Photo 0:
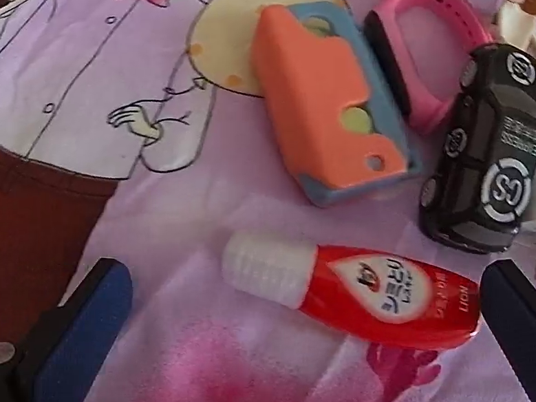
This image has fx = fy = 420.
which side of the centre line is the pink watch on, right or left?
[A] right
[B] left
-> A
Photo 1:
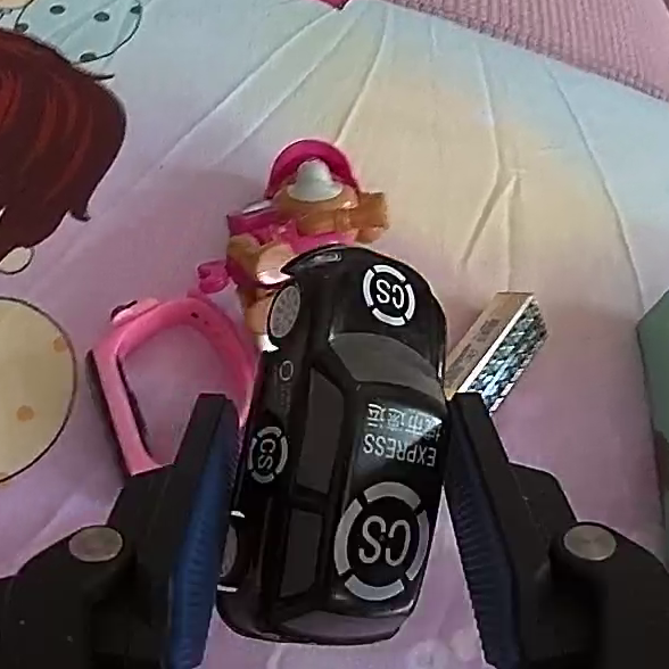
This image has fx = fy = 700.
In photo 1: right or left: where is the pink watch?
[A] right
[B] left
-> B
